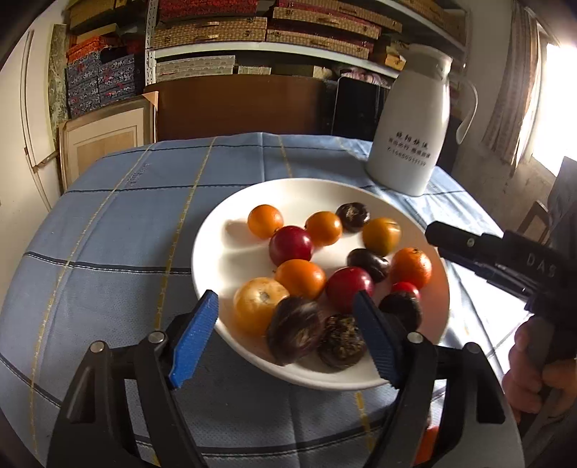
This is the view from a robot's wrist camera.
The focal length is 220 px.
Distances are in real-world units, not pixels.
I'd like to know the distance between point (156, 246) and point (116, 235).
Close to 2.8 inches.

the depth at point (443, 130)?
It's about 11.8 inches away.

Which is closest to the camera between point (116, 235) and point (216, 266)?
It's point (216, 266).

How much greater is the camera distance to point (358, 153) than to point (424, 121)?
Roughly 8.0 inches farther from the camera.

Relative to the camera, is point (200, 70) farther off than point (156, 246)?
yes

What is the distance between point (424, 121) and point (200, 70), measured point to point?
Somewhere around 40.0 inches.

